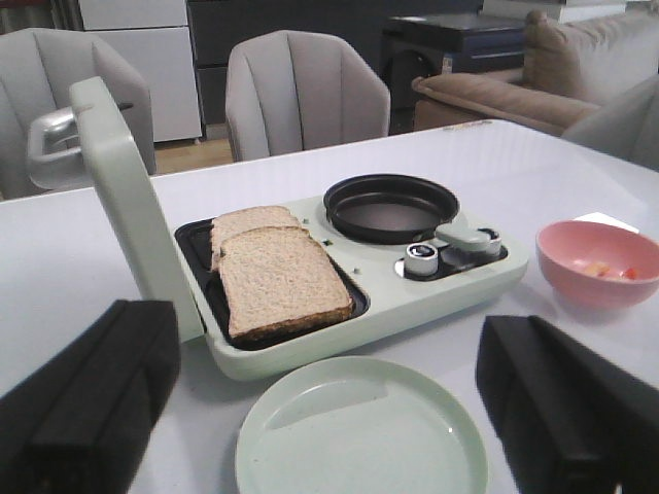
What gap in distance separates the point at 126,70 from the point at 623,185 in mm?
1402

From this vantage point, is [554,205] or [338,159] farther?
[338,159]

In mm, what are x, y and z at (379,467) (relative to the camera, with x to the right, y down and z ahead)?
(36, 181, 377)

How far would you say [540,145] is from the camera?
40.58 inches

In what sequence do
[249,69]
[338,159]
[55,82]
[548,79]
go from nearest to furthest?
[338,159] < [249,69] < [55,82] < [548,79]

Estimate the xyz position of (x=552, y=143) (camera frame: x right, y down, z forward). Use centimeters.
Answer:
(45.5, -16.5, 104.3)

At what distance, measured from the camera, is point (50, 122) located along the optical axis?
1.366ft

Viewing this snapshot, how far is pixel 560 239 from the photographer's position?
1.974ft

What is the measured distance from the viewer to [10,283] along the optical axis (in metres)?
0.605

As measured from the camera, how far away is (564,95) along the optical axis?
1.916 m

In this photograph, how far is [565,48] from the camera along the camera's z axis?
1857mm

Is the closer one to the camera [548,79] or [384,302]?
[384,302]

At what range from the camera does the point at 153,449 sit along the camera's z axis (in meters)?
0.394

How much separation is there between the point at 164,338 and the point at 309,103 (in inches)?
56.17

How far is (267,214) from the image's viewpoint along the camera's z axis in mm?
595

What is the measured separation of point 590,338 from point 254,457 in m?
0.350

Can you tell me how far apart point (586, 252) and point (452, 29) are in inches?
66.79

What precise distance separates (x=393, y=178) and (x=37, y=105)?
130.1cm

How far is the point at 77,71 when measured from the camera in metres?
1.561

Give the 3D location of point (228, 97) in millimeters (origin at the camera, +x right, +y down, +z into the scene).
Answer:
(-268, -332, 1326)

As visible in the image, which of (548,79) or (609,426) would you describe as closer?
(609,426)

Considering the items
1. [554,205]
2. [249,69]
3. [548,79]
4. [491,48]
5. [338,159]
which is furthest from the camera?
[491,48]

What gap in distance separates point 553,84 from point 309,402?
6.026 feet
